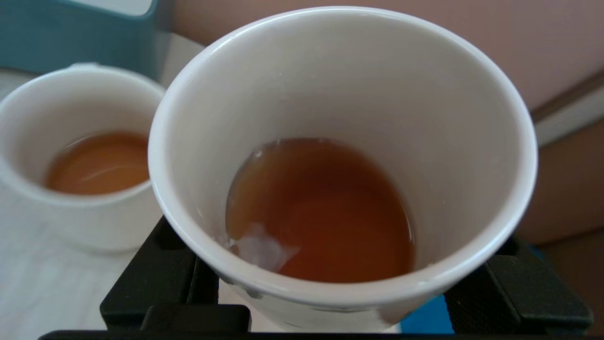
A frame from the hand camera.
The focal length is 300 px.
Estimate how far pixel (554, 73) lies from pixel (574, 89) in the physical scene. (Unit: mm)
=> roughly 38mm
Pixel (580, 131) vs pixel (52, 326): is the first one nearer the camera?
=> no
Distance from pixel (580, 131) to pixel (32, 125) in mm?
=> Looks like 610mm.
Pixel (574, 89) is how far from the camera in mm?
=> Depth: 407mm.
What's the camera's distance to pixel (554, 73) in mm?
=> About 402mm from the camera.
